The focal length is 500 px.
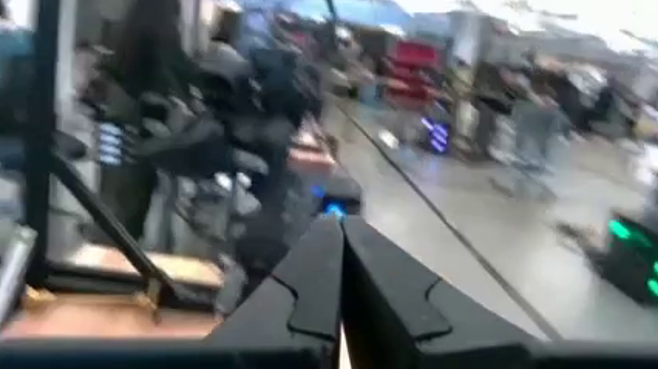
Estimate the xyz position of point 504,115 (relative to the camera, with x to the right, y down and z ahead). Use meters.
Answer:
(1.797, -0.726, 5.258)

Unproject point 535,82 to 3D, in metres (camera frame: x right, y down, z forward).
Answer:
(2.059, -1.031, 5.106)

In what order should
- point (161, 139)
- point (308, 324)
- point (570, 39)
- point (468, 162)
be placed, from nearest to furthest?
point (308, 324)
point (161, 139)
point (570, 39)
point (468, 162)

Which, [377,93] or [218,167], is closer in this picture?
[218,167]

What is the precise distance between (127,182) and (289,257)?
2142 mm

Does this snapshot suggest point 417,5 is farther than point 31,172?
Yes

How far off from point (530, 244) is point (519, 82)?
6.484 ft

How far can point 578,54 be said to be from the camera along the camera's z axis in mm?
4975

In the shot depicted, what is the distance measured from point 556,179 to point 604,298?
2264 millimetres

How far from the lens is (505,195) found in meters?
5.101

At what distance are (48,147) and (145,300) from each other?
0.928 ft

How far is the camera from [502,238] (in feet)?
12.876

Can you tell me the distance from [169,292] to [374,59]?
4.666m

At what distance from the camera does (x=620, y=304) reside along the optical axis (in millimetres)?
3175

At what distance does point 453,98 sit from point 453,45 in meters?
0.537

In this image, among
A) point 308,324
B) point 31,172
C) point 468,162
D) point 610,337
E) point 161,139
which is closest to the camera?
point 308,324

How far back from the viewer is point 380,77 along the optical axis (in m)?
5.220

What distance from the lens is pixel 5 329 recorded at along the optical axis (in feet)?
2.250

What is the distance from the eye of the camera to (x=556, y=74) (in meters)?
5.046

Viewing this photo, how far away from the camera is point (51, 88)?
70.0cm

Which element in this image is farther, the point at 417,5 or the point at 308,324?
the point at 417,5

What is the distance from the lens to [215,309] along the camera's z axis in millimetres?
815

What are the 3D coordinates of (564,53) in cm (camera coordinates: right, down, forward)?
(230.1, -129.5, 498.4)
